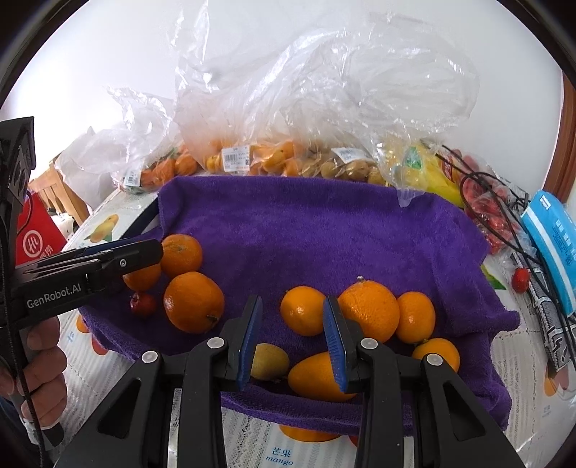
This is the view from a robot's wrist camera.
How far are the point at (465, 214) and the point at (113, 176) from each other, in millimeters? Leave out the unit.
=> 517
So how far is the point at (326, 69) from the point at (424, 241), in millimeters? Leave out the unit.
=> 195
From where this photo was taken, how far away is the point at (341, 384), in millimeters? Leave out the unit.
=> 67
